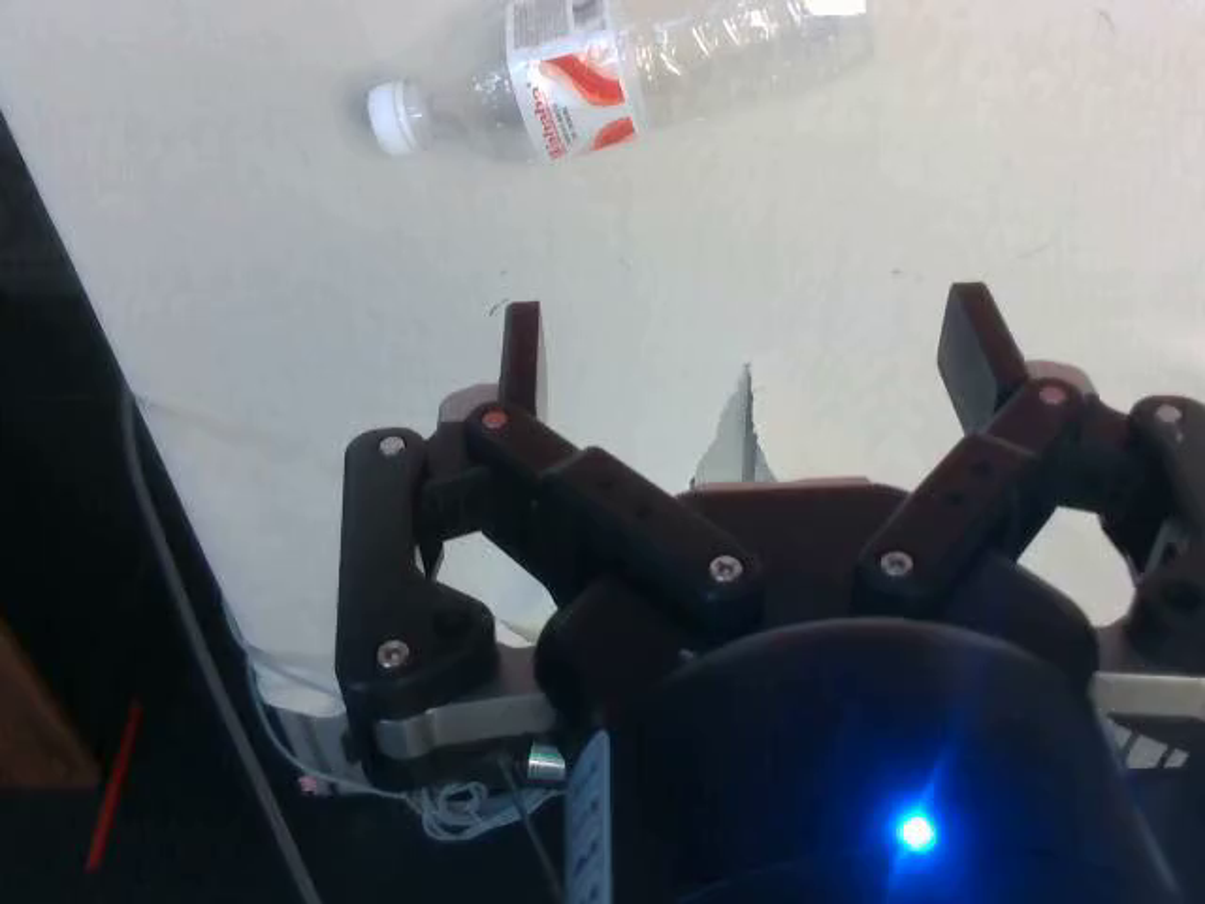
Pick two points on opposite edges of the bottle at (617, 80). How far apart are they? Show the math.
True span: about 20.3 cm
Endpoints: (403, 80), (821, 80)
Span in the image = 821 - 403 = 418 px
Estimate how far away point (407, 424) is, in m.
0.726
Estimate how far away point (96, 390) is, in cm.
91.1
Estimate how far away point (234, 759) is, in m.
1.134
